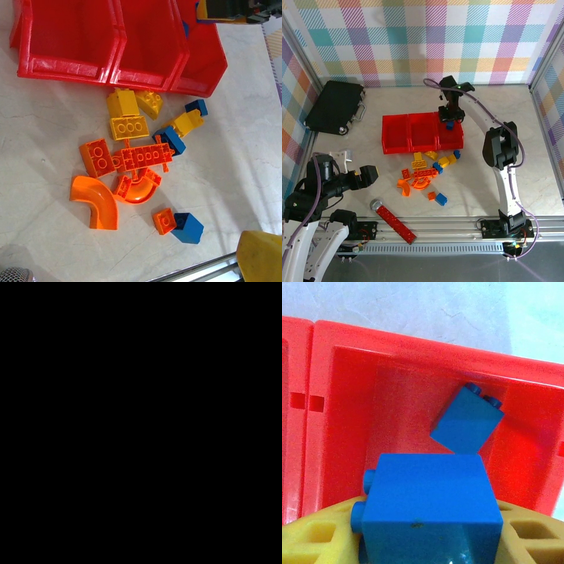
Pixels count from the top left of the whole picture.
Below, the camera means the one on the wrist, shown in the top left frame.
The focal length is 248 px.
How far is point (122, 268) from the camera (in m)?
0.332
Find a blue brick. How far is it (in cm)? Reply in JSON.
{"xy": [187, 227], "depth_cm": 37.1}
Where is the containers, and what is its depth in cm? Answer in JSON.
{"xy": [71, 38], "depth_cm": 36.7}
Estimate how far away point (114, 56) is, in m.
0.327
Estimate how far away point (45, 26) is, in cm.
34.7
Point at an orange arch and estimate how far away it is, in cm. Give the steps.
Pixel: (96, 201)
Edge pixels: (76, 176), (114, 229)
Apparent span = sqrt((114 - 76)^2 + (229 - 176)^2) = 65 px
True span ≈ 8.6 cm
Depth = focal length * true span / apparent span = 248 * 8.6 / 65 = 32.8 cm
